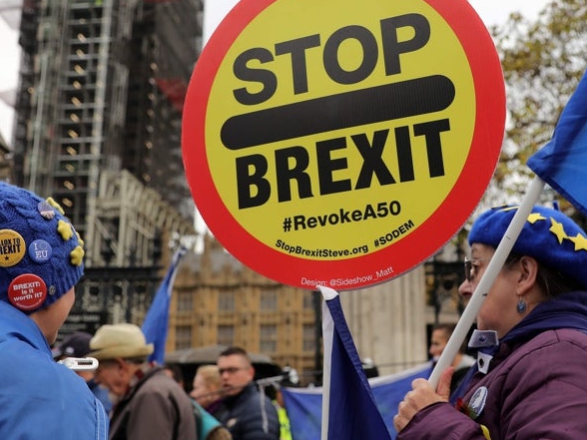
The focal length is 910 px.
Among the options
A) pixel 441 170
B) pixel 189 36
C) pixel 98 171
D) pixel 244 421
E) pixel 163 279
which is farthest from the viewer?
pixel 189 36

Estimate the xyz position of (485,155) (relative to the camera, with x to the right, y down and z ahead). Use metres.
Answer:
(0.45, -0.15, 2.12)

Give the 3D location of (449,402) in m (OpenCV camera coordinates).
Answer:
(0.37, 0.43, 2.13)

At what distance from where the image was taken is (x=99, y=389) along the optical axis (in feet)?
19.0

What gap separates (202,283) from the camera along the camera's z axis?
74.5m

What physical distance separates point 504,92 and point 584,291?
0.64m

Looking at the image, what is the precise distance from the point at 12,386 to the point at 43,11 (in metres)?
70.0

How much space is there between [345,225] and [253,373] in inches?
188

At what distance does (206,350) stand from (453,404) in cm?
1742

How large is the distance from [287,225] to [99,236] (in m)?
62.9

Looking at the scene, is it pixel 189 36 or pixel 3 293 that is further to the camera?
pixel 189 36

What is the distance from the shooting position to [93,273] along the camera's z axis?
504 inches

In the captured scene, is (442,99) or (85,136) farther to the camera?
(85,136)

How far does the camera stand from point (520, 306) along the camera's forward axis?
7.87ft

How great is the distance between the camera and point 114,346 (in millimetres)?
5582

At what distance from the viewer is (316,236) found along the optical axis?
2254 mm

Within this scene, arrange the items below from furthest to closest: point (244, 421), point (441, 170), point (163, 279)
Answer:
point (163, 279) → point (244, 421) → point (441, 170)

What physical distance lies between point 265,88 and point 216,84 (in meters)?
0.14

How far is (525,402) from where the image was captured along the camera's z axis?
196cm

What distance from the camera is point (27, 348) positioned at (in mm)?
2088

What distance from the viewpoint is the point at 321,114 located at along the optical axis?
7.57ft

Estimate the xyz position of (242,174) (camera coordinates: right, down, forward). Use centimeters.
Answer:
(-13, -12, 239)

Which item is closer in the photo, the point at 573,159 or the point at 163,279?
the point at 573,159
